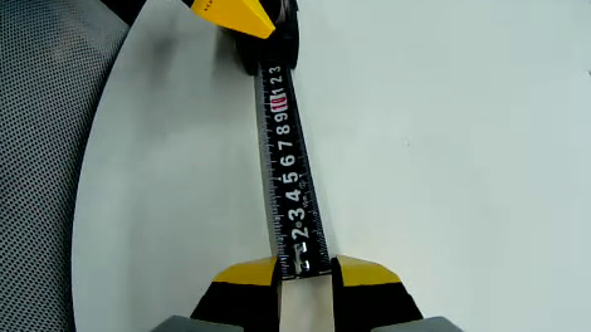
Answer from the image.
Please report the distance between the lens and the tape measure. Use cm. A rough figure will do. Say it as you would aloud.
thirteen centimetres
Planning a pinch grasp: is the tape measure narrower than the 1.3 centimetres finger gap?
no
